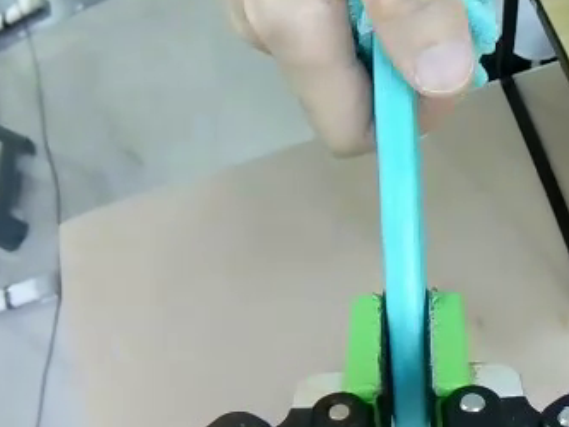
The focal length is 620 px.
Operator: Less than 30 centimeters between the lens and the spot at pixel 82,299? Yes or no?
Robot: no
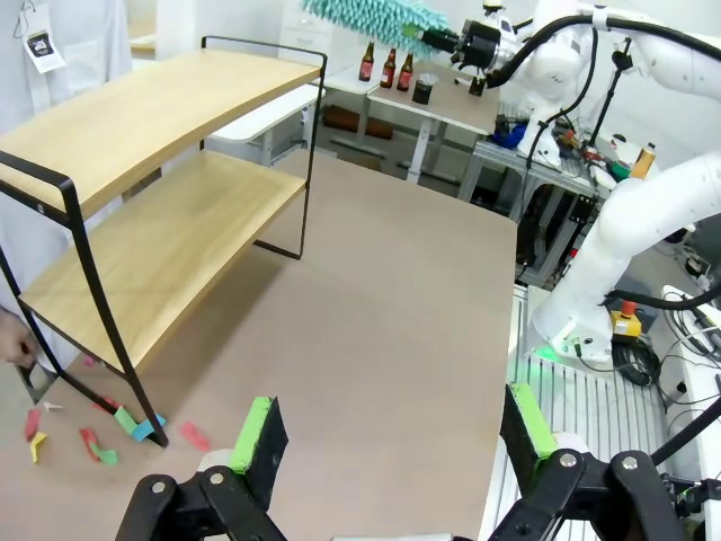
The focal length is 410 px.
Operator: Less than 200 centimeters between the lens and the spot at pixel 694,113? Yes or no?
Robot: no
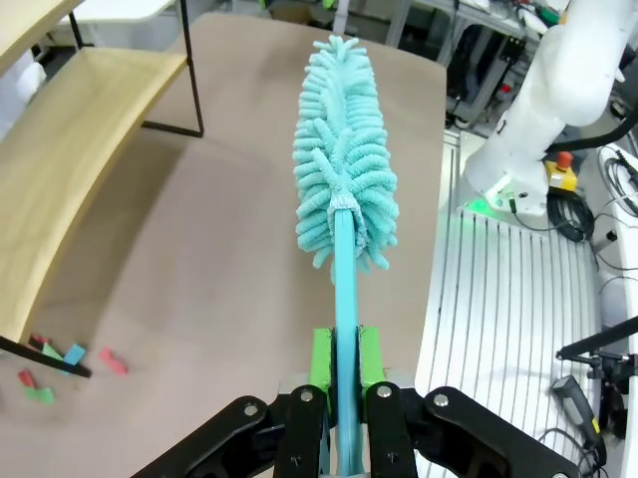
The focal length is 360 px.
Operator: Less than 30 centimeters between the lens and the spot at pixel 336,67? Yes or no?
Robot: yes
